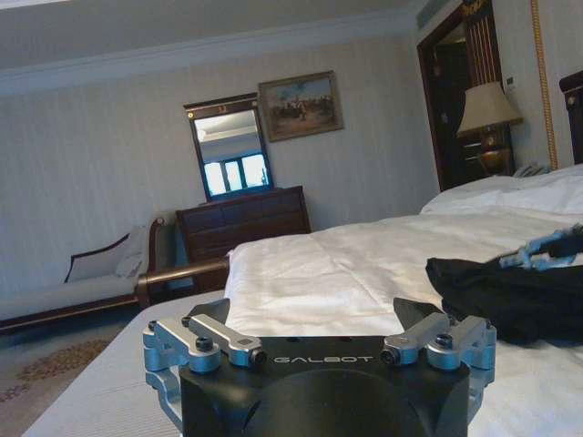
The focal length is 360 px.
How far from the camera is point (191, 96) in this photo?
3590 mm

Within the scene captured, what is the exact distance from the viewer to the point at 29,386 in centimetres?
214.4

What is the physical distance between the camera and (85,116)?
3.494 meters

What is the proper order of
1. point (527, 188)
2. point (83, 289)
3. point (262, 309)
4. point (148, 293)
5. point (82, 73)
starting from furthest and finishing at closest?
1. point (82, 73)
2. point (83, 289)
3. point (148, 293)
4. point (527, 188)
5. point (262, 309)

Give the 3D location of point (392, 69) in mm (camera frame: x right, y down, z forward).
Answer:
(1048, -1628, 3806)

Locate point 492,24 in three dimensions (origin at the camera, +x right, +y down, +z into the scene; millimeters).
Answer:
(1493, -1493, 2682)

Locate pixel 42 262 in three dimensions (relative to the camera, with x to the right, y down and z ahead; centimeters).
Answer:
(-248.6, 39.5, 353.4)

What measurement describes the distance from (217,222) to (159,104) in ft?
4.554

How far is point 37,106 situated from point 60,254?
1.454 metres

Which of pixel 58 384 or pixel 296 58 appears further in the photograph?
pixel 296 58

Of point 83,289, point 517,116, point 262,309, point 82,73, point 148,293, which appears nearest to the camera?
point 262,309

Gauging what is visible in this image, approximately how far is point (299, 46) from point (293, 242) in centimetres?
286.7

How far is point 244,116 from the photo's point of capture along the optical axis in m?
3.627

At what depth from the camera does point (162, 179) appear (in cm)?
361.3

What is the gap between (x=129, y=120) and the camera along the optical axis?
139.40 inches

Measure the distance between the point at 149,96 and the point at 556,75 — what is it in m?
3.349

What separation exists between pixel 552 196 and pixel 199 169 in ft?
10.121

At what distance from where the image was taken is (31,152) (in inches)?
136.42

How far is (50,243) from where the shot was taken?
11.590 feet

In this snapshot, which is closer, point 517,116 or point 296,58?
point 517,116

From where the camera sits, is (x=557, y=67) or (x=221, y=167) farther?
(x=221, y=167)

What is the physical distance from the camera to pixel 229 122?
3.611 m

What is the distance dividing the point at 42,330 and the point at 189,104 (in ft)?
8.314
